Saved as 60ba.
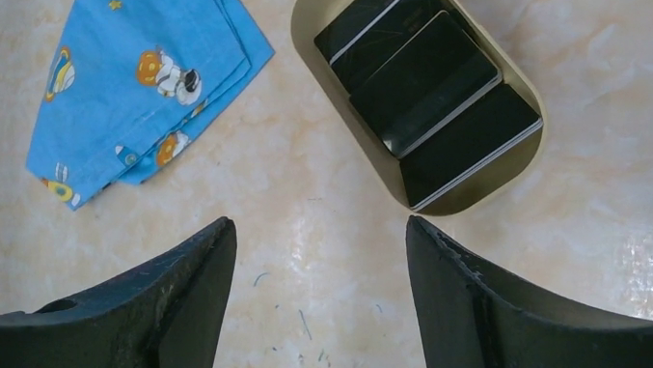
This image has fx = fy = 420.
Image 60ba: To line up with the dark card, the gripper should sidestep right.
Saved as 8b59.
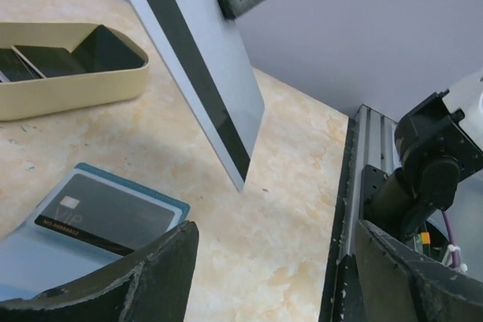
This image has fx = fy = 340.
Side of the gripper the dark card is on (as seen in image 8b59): left
